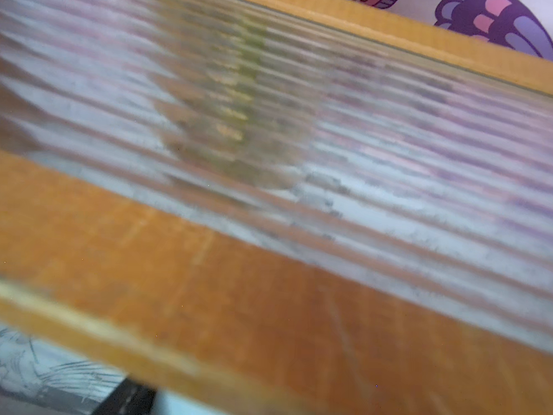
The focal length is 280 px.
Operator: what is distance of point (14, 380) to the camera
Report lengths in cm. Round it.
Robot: 16 centimetres
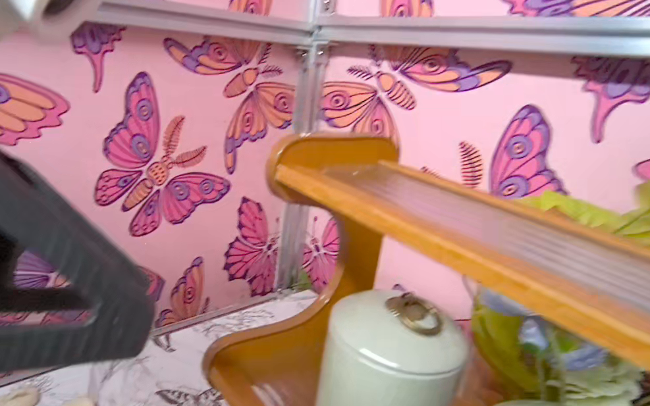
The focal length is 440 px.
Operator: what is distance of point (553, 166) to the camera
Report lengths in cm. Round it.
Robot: 55 centimetres
